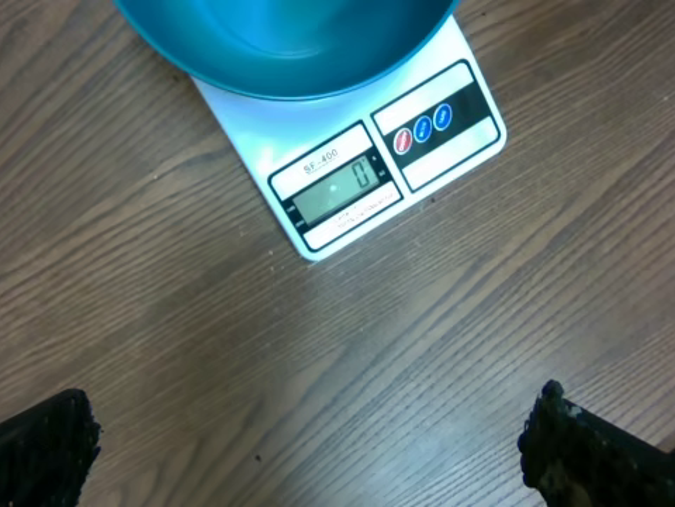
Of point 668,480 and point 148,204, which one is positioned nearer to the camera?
point 668,480

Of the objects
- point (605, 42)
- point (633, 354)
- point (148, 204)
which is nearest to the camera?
point (148, 204)

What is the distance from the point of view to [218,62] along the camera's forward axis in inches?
9.33

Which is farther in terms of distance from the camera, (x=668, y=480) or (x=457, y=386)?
(x=457, y=386)

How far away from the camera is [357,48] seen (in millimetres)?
256

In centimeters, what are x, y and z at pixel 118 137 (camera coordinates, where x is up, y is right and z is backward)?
(7.4, -13.9, -28.3)

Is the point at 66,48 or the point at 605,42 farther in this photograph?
the point at 605,42

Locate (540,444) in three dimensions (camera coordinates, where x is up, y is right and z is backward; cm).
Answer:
(-4.0, 4.3, -9.7)

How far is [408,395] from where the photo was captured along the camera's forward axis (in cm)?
32.3

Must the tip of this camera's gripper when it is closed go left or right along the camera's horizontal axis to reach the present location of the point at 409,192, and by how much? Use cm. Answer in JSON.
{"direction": "right", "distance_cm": 5.0}

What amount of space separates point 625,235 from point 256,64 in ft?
0.90

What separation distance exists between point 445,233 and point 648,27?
195 millimetres

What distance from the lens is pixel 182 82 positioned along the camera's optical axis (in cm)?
28.4

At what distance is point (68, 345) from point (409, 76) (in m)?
0.28

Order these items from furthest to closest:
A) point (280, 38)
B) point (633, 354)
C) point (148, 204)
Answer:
point (633, 354), point (148, 204), point (280, 38)

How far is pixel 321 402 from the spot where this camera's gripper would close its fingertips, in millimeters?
232

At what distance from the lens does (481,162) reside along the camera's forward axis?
0.30 m

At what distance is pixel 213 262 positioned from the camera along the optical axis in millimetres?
298

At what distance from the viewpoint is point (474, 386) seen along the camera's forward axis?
12.89 inches

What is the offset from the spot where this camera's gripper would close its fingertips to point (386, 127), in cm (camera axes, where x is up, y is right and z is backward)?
(11.1, 3.4, -18.5)

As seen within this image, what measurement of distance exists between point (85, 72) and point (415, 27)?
20.3 cm

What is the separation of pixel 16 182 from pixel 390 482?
0.32 m

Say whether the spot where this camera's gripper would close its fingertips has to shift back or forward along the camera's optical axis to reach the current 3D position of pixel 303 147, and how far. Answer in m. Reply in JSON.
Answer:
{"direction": "forward", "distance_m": 0.180}

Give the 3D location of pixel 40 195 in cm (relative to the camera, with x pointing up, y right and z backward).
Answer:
(3.7, -18.9, -28.1)

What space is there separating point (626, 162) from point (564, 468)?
11.84 inches

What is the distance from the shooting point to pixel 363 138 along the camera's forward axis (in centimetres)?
28.0

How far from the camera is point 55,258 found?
0.29 m
